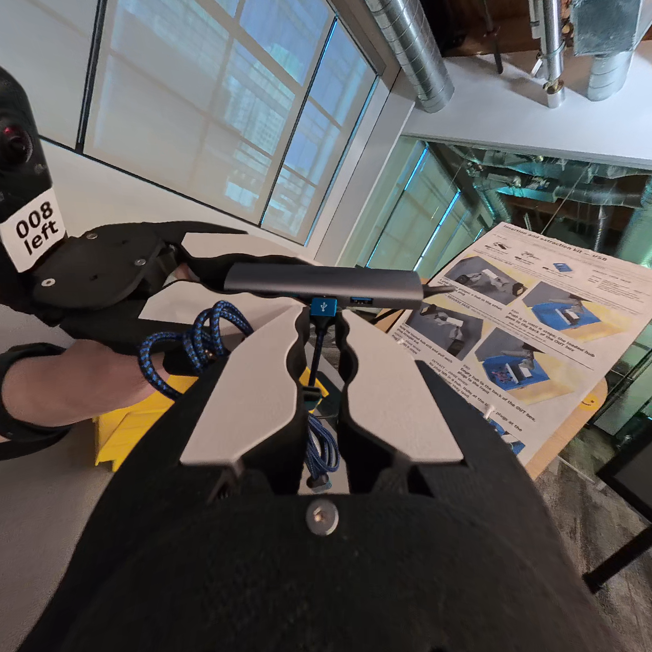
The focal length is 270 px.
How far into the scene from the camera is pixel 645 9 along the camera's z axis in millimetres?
1488

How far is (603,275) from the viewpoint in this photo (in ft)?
1.475

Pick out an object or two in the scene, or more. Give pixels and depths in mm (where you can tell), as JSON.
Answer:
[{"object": "blue plug", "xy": [323, 306], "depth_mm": 141}, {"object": "yellow bin", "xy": [137, 427]}, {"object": "printed instruction sheet", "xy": [522, 338], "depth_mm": 425}, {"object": "blue braided usb cable", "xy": [315, 356]}]

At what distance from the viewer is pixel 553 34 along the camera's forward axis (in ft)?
5.687

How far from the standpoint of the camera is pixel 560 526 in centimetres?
191.0

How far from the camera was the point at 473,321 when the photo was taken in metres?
0.467

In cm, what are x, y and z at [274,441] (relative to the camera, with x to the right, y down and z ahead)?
(-1.3, 2.9, 6.8)

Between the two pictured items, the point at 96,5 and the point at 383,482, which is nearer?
the point at 383,482

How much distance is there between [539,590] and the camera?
0.137 feet

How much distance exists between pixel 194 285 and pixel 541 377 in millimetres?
464

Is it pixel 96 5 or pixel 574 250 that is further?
pixel 96 5

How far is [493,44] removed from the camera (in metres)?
2.293

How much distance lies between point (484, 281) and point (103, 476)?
617 mm

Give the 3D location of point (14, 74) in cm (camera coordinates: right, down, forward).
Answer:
(-190.5, -153.5, 167.2)

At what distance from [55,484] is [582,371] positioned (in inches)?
25.16

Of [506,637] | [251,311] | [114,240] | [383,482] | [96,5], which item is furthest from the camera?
[96,5]

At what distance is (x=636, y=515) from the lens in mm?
2660

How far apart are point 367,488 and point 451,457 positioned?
0.418 meters
